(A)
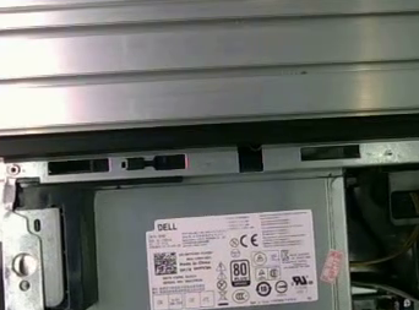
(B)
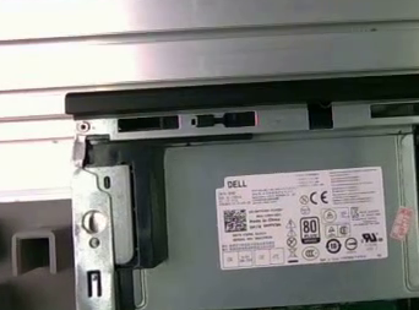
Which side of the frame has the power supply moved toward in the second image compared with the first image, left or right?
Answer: right
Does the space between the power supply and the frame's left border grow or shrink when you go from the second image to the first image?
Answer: shrink
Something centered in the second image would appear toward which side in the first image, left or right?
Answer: left
